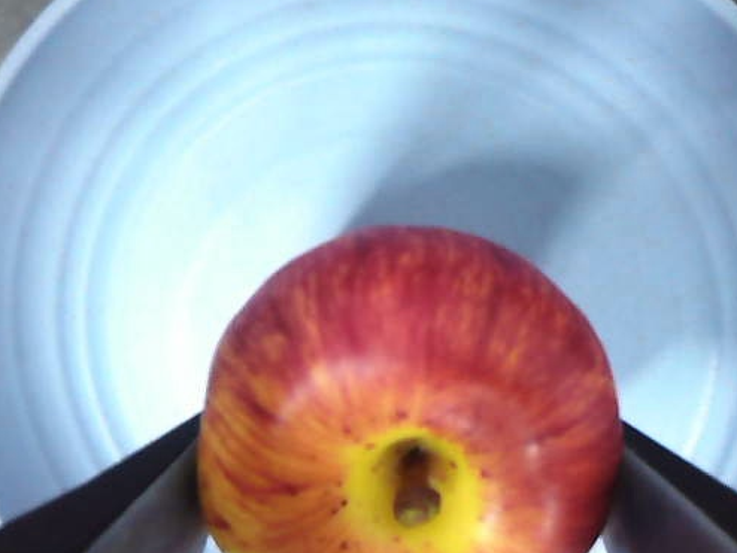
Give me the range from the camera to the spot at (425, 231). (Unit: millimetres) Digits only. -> 103
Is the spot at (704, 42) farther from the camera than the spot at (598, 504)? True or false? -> true
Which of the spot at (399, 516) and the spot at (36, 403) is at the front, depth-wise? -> spot at (399, 516)
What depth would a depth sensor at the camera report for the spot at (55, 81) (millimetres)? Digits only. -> 154
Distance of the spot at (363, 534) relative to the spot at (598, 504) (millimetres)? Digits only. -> 36
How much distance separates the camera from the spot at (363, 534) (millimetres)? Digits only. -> 94
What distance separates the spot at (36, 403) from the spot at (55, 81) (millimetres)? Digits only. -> 77
